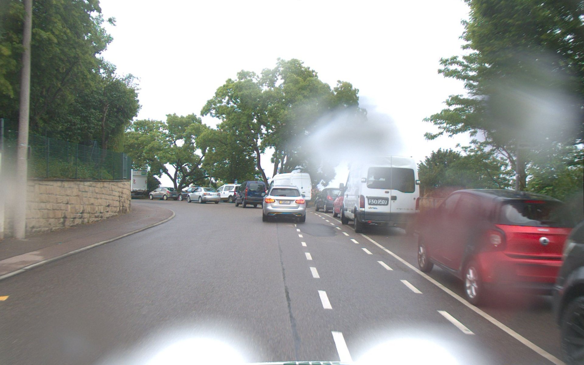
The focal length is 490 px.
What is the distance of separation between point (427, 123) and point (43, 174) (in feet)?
50.7

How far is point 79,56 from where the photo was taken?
1496cm

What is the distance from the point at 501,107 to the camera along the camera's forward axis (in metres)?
8.76

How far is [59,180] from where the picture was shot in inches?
652

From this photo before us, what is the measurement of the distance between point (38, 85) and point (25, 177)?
268 cm

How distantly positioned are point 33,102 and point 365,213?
10.8m

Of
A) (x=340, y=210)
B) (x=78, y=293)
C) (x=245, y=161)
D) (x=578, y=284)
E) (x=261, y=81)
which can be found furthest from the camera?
(x=245, y=161)

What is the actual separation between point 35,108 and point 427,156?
33796 millimetres

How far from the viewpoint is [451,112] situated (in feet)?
60.8

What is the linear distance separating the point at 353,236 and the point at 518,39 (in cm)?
883

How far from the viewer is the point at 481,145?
18132 millimetres

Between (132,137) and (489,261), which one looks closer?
(489,261)

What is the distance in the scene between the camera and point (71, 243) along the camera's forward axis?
42.4ft

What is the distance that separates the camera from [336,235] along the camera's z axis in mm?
14728

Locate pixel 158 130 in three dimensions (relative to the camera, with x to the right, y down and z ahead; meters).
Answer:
(-17.48, -5.86, 61.79)

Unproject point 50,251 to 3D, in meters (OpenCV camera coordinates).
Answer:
(-5.63, 1.57, 11.21)

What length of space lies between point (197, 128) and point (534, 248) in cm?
5485

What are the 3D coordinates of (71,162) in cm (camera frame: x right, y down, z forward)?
(-973, -71, 2121)

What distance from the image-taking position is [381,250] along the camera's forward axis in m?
11.8

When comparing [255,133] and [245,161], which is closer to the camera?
[255,133]

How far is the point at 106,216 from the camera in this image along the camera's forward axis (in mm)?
21032

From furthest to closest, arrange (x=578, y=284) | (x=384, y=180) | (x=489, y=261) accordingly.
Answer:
(x=384, y=180) → (x=489, y=261) → (x=578, y=284)

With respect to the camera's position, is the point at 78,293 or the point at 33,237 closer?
the point at 78,293
